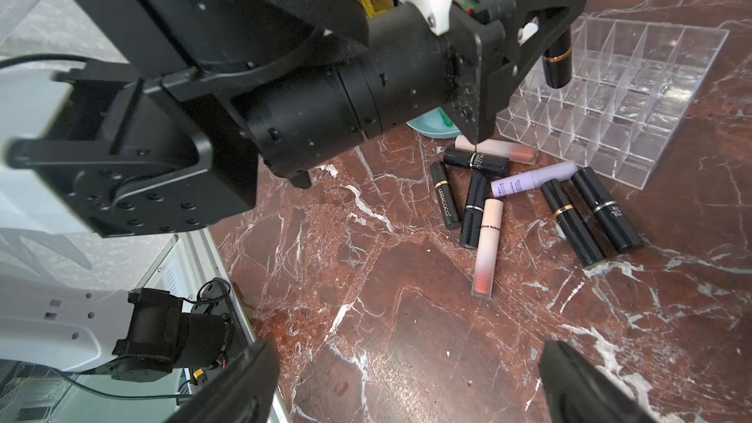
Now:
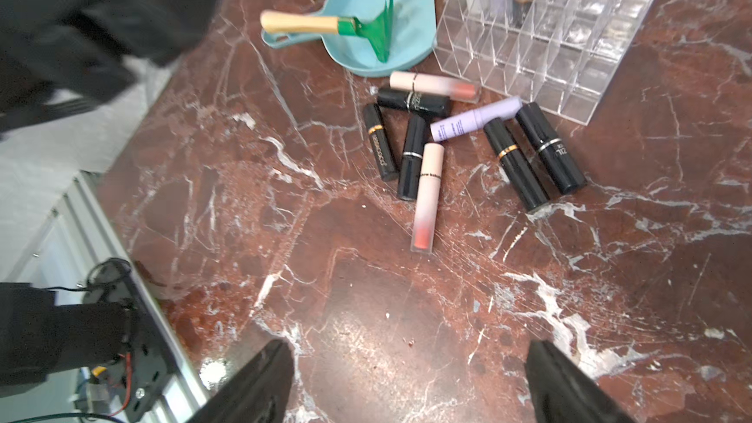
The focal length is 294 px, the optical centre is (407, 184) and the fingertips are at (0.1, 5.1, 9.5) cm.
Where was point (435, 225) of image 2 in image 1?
[494, 272]
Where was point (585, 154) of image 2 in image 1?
[641, 217]
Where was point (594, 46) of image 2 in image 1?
[646, 119]
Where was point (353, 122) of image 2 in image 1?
[421, 176]
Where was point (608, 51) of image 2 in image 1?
[660, 124]
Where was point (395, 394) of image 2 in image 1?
out of view
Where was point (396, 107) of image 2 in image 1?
[459, 165]
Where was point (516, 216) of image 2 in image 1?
[573, 271]
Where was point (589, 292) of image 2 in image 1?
[650, 352]
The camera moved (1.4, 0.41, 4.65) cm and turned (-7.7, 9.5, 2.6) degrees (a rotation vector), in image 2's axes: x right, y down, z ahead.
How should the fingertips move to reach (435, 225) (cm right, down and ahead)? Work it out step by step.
In image 1: (494, 272)
Lens distortion: small
Without the rotation = (494, 272) rotated by (7.7, -9.5, -2.6) degrees = (444, 225)
Shift in x = 444 - 435 = 9 px, too small to triangulate
Estimated depth: about 26.6 cm
Right of the camera: about 2.6 cm
Down from the camera: about 3.4 cm
From the fingertips = (right, down, depth) - fingertips = (2.6, 3.4, 26.6) - (0.1, 5.1, 9.5) = (2.5, -1.7, 17.1) cm
Between the fingers? no
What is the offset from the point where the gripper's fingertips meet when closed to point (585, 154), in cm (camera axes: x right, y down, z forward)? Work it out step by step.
In image 1: (641, 217)
Lens distortion: small
Without the rotation = (641, 217) rotated by (7.7, -9.5, -2.6) degrees = (570, 167)
Shift in x = 570 - 585 = -15 px
Pixels from centre = 570 - 407 = 163 px
Depth = (focal length * move right - pixels from centre * move ahead) / shift = (294 * 1.4 - 163 * 4.65) / (-15) = (411.6 - 757.95) / (-15) = -346.35 / (-15) = 23.1 cm
Right of the camera: about 14.0 cm
Down from the camera: about -2.2 cm
From the fingertips = (right, down, depth) - fingertips = (14.0, -2.2, 23.1) - (0.1, 5.1, 9.5) = (13.9, -7.3, 13.6) cm
Between the fingers? no
